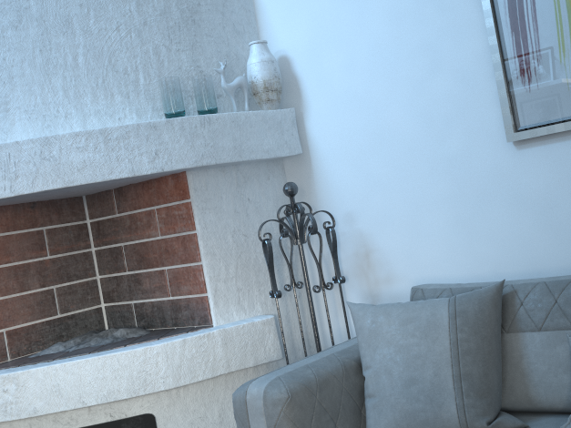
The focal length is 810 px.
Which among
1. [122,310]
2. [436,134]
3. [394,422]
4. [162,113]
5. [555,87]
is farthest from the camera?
[122,310]

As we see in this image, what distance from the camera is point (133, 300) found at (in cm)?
402

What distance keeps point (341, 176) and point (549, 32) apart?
1.19 m

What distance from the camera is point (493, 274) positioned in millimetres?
3331

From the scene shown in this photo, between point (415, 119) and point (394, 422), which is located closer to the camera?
point (394, 422)

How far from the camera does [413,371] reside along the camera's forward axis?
248 cm

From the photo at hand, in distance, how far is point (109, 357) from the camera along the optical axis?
343 cm

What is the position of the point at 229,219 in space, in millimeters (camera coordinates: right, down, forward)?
(-256, 23, 3761)

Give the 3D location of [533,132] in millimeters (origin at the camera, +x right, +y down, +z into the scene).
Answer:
(967, -318, 3101)

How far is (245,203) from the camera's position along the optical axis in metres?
3.82

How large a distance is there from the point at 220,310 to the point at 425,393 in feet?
4.76

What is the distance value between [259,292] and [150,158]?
824mm

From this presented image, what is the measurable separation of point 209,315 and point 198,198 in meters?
0.53

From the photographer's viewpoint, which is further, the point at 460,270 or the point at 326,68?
the point at 326,68

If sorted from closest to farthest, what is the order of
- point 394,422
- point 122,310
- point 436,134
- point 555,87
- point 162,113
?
1. point 394,422
2. point 555,87
3. point 436,134
4. point 162,113
5. point 122,310

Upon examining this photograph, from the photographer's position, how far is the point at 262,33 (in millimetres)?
4004

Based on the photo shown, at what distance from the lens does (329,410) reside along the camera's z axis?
2.54m

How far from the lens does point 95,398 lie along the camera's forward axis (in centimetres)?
342

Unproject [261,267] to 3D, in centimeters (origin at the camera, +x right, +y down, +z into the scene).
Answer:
(-11, 25, 384)

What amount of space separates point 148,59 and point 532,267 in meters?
1.91

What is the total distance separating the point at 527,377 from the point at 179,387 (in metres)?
1.65

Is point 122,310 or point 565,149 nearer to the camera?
point 565,149

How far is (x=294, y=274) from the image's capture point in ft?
13.0
